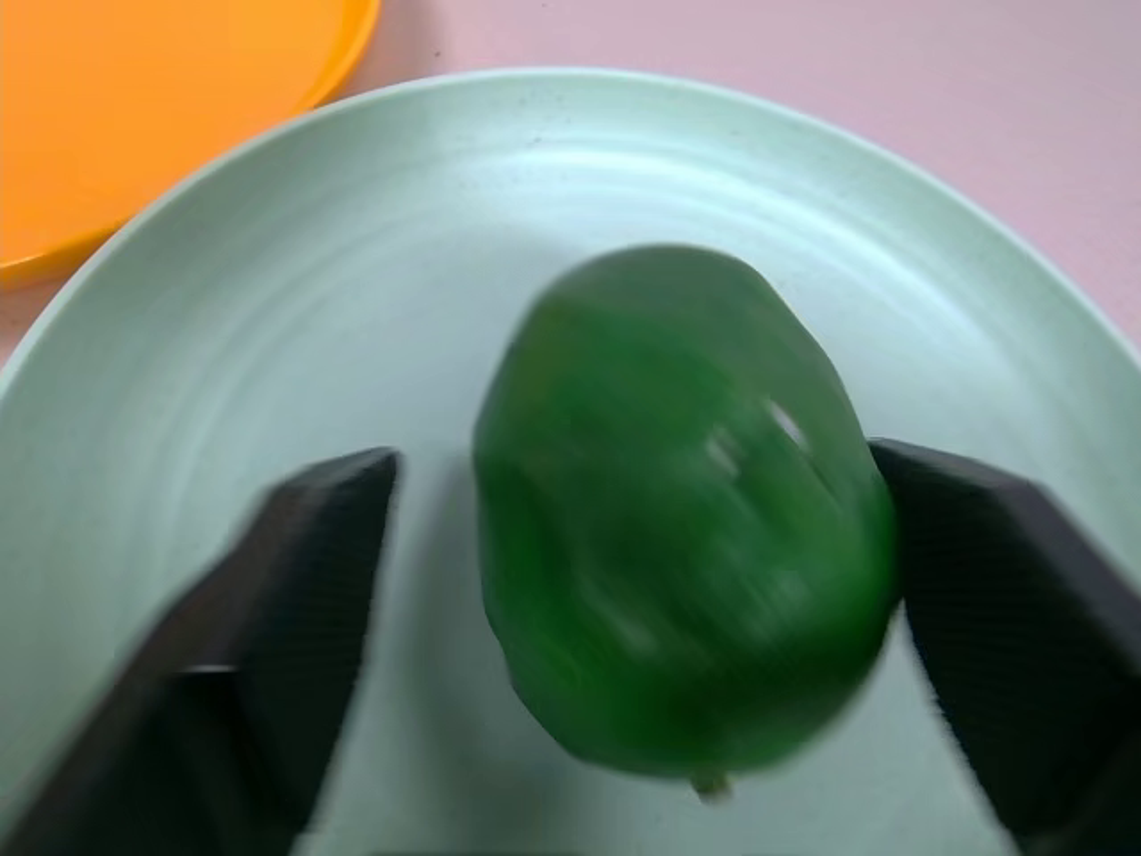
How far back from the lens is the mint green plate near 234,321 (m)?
About 0.125 metres

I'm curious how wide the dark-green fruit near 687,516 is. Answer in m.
About 0.050 metres

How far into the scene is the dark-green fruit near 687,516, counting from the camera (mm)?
About 72 millimetres

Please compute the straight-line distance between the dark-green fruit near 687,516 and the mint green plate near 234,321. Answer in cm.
About 9.3 centimetres

